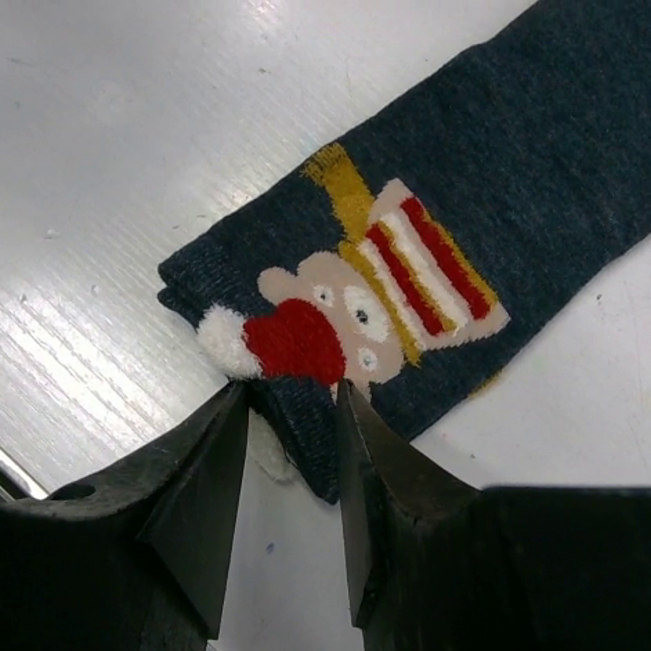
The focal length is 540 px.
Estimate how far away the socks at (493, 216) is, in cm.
16.2
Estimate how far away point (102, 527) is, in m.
0.053
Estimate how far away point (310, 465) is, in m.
0.147
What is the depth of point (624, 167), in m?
0.164
